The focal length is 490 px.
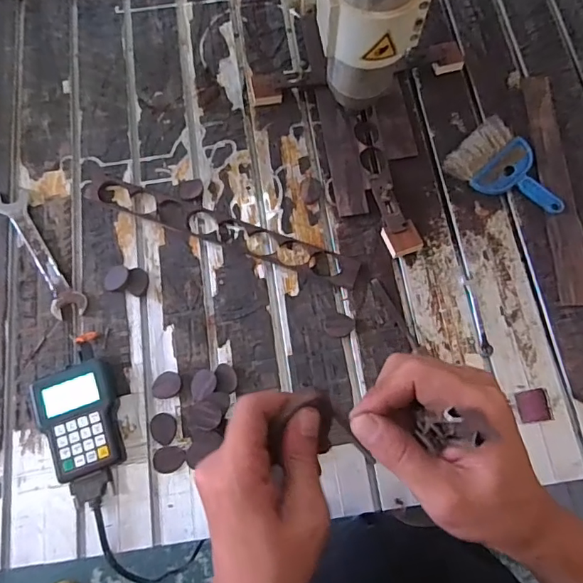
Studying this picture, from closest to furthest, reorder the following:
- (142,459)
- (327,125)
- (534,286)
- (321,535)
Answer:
(321,535) → (142,459) → (534,286) → (327,125)

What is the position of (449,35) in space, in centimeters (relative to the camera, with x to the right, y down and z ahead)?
(28.8, -46.6, 89.1)

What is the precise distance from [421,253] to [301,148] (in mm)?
270

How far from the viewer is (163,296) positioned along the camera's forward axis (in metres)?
0.754

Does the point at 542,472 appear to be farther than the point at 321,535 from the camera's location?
Yes

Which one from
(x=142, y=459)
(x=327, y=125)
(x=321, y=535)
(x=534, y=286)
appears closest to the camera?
(x=321, y=535)

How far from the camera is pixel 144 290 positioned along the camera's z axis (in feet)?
2.466

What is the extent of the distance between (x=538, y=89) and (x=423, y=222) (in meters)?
0.328

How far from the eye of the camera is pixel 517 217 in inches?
31.00

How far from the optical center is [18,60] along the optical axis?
89.7 cm

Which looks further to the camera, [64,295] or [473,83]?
[473,83]

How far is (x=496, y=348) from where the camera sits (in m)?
0.726

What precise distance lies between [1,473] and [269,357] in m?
0.405

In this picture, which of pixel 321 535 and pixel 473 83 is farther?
pixel 473 83

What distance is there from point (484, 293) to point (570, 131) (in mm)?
342

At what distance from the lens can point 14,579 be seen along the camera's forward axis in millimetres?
1295

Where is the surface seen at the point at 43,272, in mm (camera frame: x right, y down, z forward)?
(-385, -29, 757)

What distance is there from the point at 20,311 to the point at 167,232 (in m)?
0.252

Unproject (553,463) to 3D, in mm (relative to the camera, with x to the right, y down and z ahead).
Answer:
(367, 240, 684)

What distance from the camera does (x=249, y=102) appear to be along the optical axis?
2.816ft

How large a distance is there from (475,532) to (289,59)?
844 millimetres

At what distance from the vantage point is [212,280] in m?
0.762

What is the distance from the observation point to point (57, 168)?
0.821m
